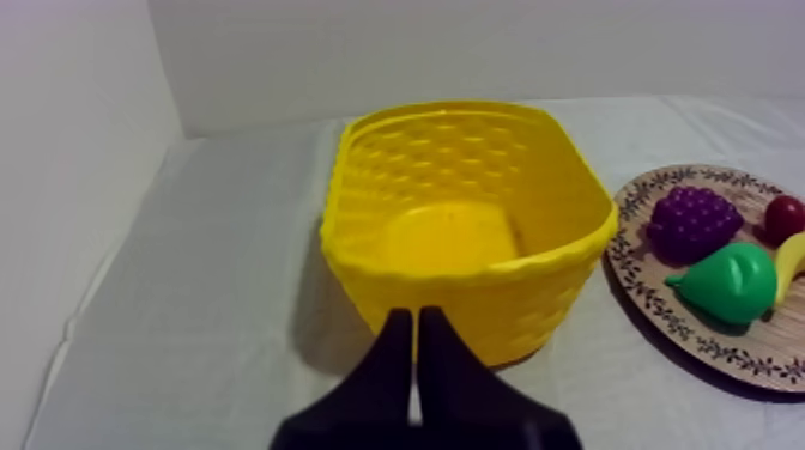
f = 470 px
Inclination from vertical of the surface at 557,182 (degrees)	11°
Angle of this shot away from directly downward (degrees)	52°
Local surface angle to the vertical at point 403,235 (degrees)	86°
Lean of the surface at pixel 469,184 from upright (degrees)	15°
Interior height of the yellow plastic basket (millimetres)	112 mm
